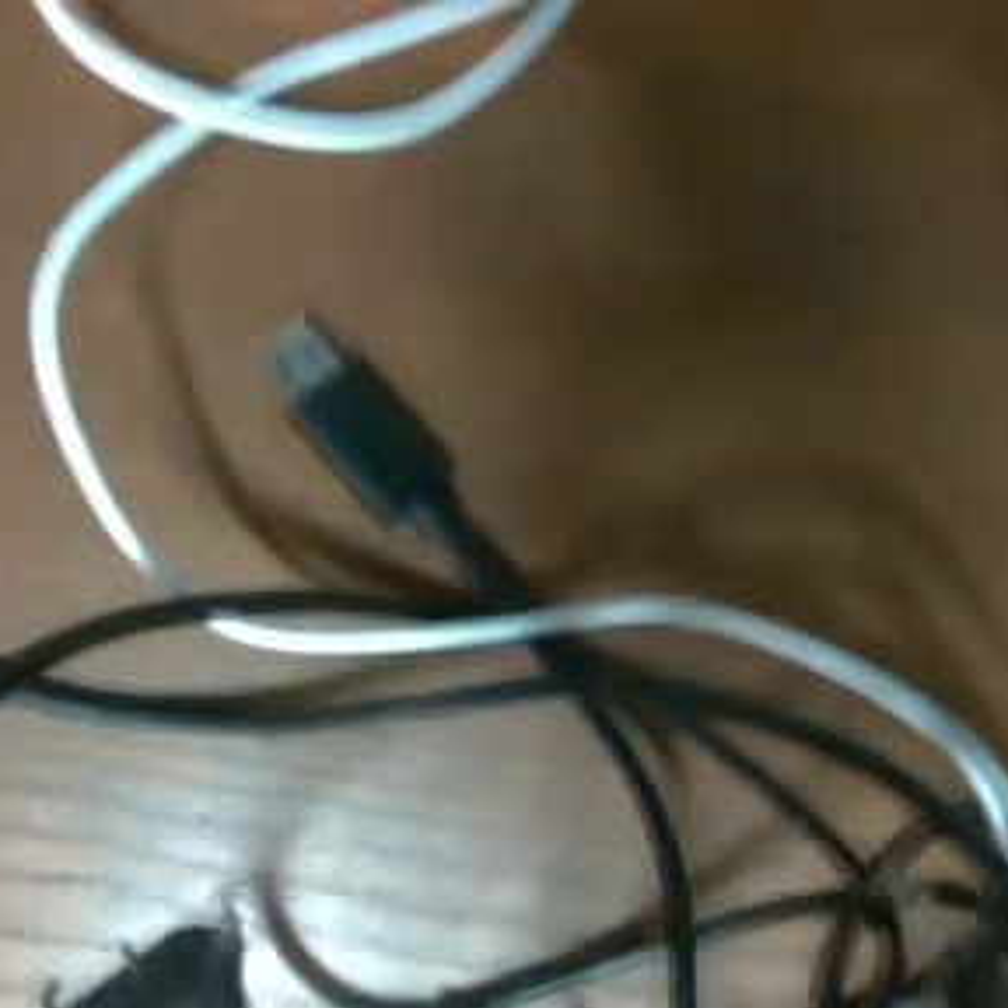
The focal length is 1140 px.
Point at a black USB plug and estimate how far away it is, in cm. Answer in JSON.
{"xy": [362, 425], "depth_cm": 20.2}
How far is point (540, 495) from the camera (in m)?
0.207
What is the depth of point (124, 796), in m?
0.205
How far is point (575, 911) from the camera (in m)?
0.210
